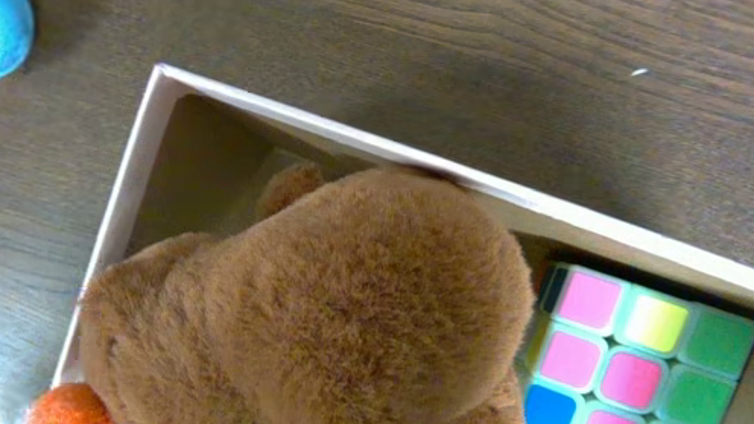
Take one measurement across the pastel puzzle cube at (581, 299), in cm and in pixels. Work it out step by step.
Physical size ≈ 1.7 cm
Opposite edges: (573, 324), (592, 271)
Size in pixels = √((592 − 573)² + (324 − 271)²) = 56 px
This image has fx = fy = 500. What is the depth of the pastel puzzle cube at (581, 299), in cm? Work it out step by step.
Depth = focal length × physical size ÷ size in pixels = 500 × 1.7 ÷ 56 = 15.2 cm
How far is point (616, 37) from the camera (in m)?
0.20
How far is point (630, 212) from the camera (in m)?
0.20
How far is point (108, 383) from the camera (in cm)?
10.2
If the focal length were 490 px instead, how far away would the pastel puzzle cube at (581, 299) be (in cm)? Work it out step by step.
Depth = focal length × physical size ÷ size in pixels = 490 × 1.7 ÷ 56 = 14.9 cm
